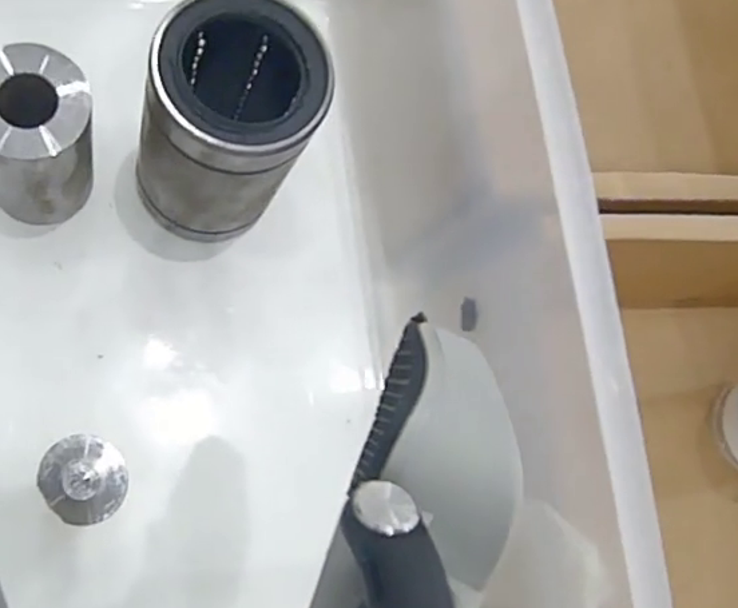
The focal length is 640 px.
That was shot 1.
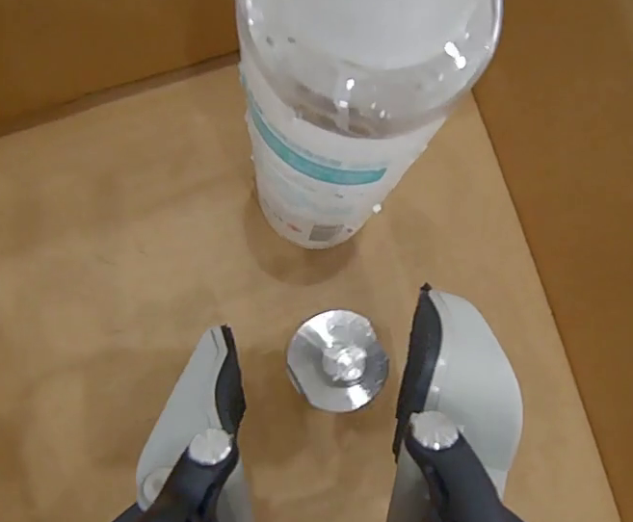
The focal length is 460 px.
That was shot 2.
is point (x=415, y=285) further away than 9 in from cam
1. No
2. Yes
1. No
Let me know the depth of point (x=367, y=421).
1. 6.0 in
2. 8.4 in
1. 6.0 in
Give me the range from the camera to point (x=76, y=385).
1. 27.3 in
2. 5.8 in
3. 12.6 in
2. 5.8 in
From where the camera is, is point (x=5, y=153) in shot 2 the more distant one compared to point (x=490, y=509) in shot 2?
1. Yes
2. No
1. Yes
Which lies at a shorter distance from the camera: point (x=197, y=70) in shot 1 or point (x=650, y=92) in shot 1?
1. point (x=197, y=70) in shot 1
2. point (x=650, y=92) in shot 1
1. point (x=197, y=70) in shot 1
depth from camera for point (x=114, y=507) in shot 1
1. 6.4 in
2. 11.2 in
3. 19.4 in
1. 6.4 in
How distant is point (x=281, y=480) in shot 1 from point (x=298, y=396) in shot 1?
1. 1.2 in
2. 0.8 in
1. 1.2 in
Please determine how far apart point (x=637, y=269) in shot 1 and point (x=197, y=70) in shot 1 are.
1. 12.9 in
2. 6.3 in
2. 6.3 in
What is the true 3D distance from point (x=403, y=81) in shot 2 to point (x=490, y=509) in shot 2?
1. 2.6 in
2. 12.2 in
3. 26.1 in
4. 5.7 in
1. 2.6 in
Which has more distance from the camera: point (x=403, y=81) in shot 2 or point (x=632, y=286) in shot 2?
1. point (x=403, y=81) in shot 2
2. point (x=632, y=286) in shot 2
2. point (x=632, y=286) in shot 2
